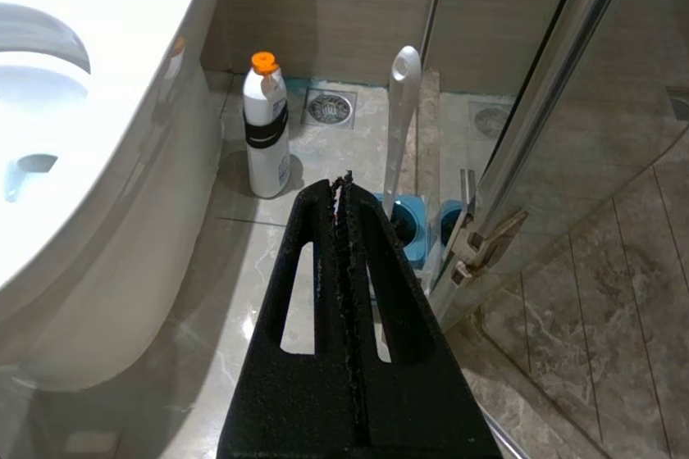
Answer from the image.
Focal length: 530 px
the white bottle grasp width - 66mm.
